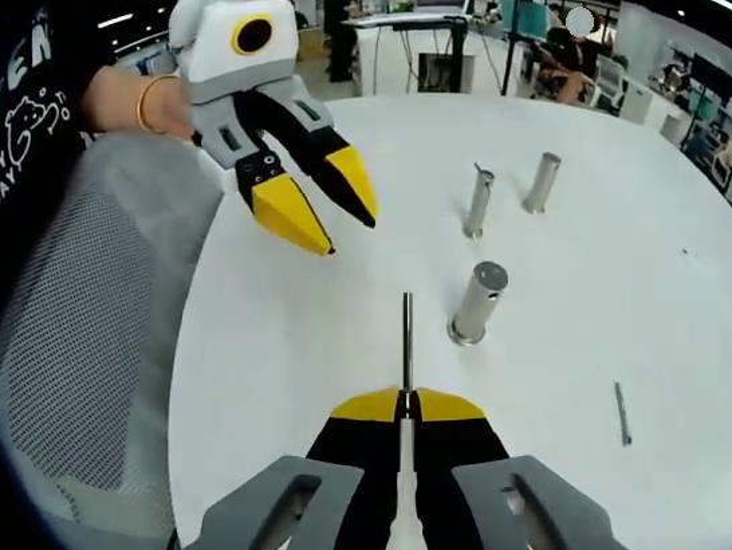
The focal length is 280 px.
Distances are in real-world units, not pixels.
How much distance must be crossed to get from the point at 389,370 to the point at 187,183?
0.995 ft

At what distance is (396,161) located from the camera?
0.317m

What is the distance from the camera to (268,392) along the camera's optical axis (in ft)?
0.560

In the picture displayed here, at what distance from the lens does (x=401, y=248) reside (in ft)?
0.767

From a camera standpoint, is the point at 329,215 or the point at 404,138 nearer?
the point at 329,215

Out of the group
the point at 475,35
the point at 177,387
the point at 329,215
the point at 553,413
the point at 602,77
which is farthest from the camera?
the point at 602,77

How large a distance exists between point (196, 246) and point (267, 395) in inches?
7.77

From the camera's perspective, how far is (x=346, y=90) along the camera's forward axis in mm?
2596

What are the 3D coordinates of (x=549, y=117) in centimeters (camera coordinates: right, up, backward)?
(35.8, 31.4, -41.5)

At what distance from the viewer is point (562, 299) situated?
0.617 feet

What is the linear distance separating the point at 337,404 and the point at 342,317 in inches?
2.47

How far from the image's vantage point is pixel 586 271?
0.200 meters

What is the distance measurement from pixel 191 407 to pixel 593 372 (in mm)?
294

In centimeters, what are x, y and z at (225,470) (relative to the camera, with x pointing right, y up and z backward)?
(-9.5, -12.8, -13.7)

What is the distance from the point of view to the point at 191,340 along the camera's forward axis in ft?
0.646

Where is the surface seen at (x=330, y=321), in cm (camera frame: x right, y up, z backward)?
(-2.5, -3.3, -20.0)

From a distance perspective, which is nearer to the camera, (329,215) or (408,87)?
(329,215)

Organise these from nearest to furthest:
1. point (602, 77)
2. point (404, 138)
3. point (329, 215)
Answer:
point (329, 215) → point (404, 138) → point (602, 77)

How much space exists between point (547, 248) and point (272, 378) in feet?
0.821

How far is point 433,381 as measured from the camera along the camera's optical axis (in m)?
0.166

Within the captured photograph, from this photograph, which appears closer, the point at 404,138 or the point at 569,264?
the point at 569,264

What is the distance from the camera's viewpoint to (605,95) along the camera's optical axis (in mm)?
1905

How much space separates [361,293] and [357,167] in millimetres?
96
